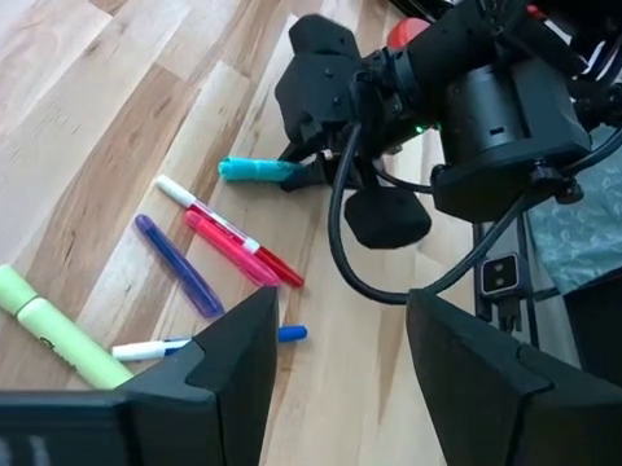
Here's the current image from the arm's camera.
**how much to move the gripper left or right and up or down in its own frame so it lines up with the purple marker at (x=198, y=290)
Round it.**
9 cm to the left, then 8 cm down

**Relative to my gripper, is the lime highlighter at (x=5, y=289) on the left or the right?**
left

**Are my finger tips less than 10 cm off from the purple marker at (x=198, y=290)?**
no

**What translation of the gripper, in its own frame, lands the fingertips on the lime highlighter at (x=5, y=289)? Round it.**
17 cm to the left, then 5 cm down, then 10 cm forward

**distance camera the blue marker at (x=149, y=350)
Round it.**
approximately 26 cm

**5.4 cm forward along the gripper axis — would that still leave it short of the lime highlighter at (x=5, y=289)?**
yes

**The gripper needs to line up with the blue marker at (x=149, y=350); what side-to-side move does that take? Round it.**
11 cm to the left

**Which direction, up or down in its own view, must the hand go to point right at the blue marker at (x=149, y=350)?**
down

